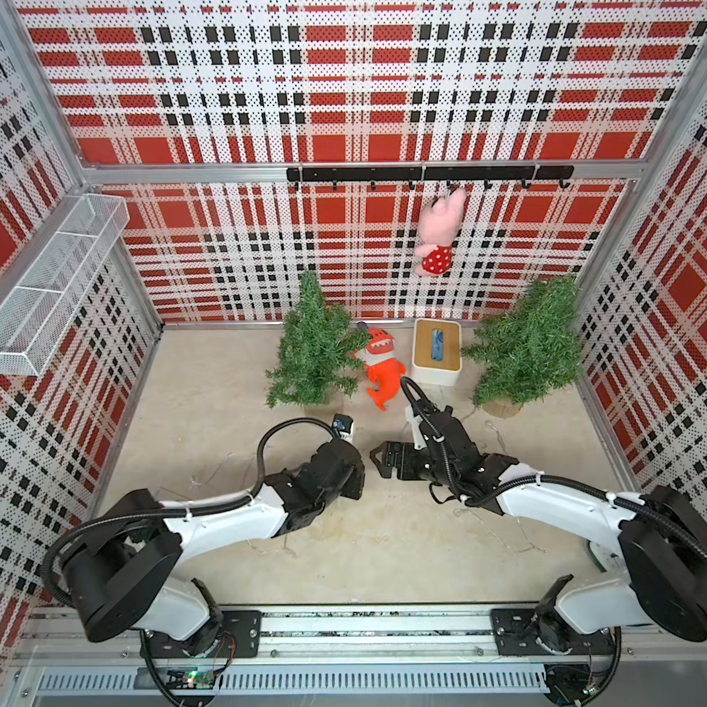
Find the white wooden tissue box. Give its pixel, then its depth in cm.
(437, 359), 108.9 cm
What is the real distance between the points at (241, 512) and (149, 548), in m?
0.127
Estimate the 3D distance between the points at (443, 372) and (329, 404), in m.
0.299
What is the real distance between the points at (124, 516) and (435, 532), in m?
0.623
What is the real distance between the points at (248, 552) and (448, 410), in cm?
47.8
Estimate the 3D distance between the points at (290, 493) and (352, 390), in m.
0.274
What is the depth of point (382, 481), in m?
0.927
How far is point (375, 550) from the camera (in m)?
0.841
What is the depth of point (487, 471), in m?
0.645
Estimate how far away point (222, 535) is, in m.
0.513
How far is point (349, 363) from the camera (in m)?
0.840
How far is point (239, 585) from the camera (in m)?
0.804
